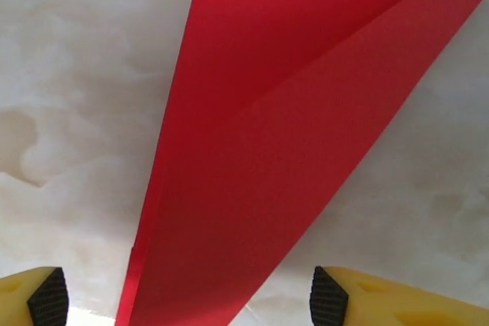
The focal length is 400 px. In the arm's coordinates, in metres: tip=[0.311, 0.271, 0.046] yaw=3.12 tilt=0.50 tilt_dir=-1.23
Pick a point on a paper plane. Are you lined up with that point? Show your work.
Paper plane: at (268, 143)
Going straight down, the gripper lands at: (209, 248)
Offset right in the image ~ 0.019 m
Offset up in the image ~ 0.034 m
Image right, in the arm's axes = (cos(yaw), sin(yaw)) = (cos(3.12), sin(3.12)) = (-1.000, 0.022)
Image up, in the arm's axes = (-sin(yaw), cos(yaw)) = (-0.022, -1.000)
Move = offset right * image right + offset up * image up = 0.019 * (-1.000, 0.022) + 0.034 * (-0.022, -1.000) = (-0.020, -0.034) m
New position = tip + move = (0.311, 0.271) + (-0.020, -0.034) = (0.291, 0.237) m
Distance to move = sqrt((-0.020)**2 + (-0.034)**2) = 0.039 m
Lined up (within 0.02 m)? 0.039 >= 0.02, so no
